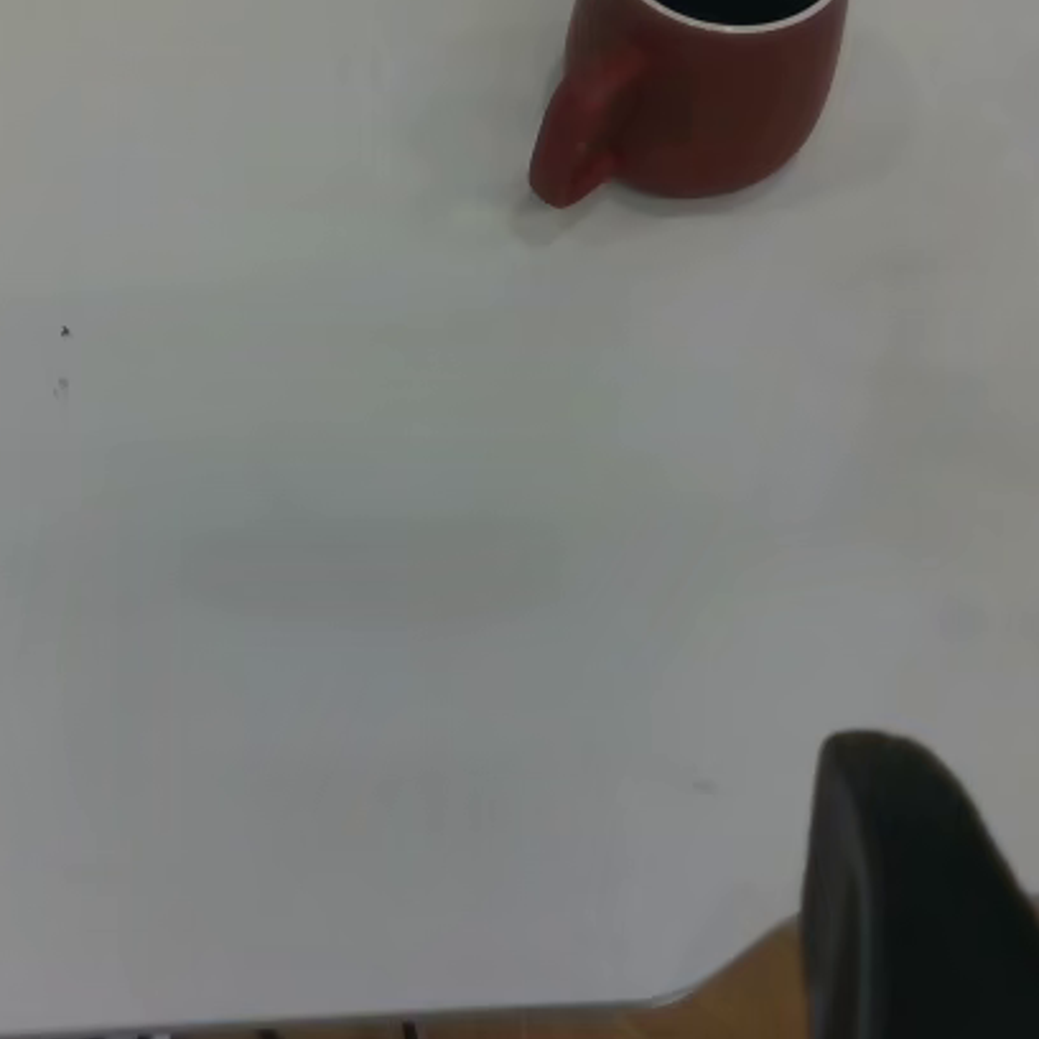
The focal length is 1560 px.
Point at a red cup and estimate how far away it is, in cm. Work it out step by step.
Pixel: (714, 49)
Edges: (575, 9), (830, 80)
Apparent span = √((830 − 575)² + (80 − 9)²) = 265 px
Physical span ≈ 9.0 cm
Depth = focal length × physical span / apparent span = 1560 × 9.0 / 265 = 53.0 cm
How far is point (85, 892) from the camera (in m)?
0.47
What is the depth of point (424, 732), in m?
0.49
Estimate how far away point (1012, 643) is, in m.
0.50
